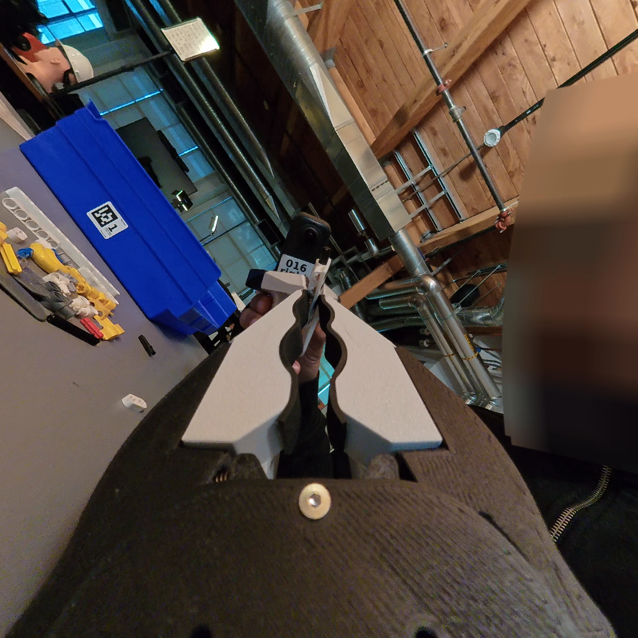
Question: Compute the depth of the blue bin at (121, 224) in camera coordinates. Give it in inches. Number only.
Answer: 12.8

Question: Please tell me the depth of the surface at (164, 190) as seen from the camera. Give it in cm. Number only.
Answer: 483.1

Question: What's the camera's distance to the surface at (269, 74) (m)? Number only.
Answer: 3.658

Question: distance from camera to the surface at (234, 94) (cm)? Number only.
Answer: 450.4

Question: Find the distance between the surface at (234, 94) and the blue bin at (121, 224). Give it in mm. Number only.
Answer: 5685

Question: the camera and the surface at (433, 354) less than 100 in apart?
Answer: no

